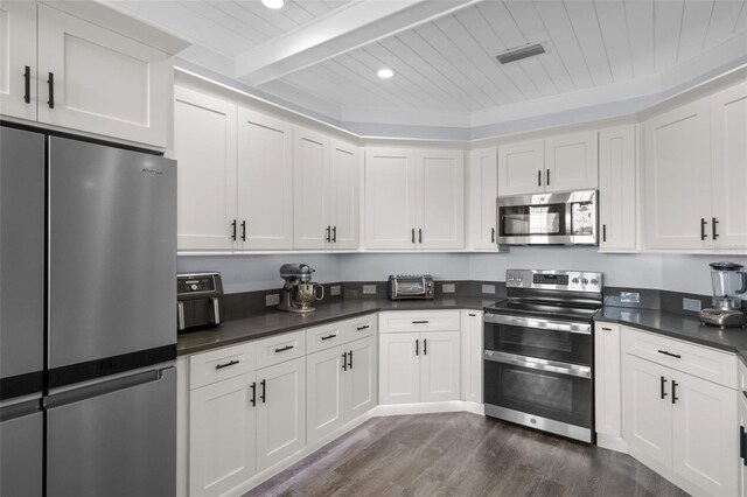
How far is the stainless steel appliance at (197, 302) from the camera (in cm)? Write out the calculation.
Endpoints: (200, 272), (200, 328)
True size ~ 33.3 cm
Size in the image = 328 - 272 = 56 px
Focal length ~ 400 px
Distance = focal length * true size / size in the image = 400 * 33.3 / 56 = 237.9 cm
